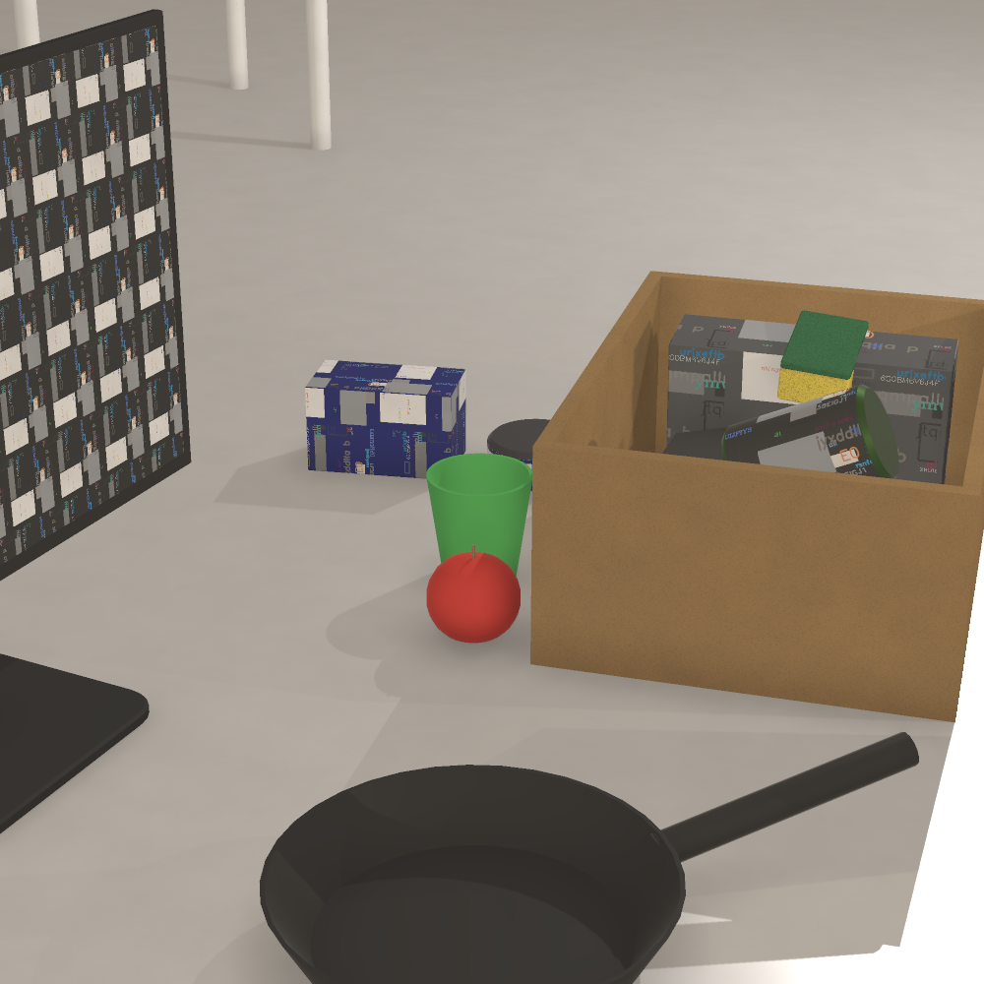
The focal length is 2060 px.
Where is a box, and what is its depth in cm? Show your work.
Pixel: (384, 417)
Edge pixels: (306, 414), (464, 425)
Span in pixels = √((464 − 306)² + (425 − 414)²) = 158 px
Actual span ≈ 13.7 cm
Depth = focal length × actual span ÷ span in pixels = 2060 × 13.7 ÷ 158 = 178.6 cm
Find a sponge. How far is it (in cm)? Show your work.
Pixel: (820, 356)
Edge pixels: (784, 352), (853, 366)
Span in pixels = √((853 − 784)² + (366 − 352)²) = 70 px
Actual span ≈ 5.5 cm
Depth = focal length × actual span ÷ span in pixels = 2060 × 5.5 ÷ 70 = 161.9 cm
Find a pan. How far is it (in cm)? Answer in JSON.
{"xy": [508, 872], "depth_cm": 124.1}
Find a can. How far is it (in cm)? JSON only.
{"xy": [820, 436], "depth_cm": 145.1}
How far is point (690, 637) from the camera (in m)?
1.439
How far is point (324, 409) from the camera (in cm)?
177.3
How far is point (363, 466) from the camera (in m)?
1.788
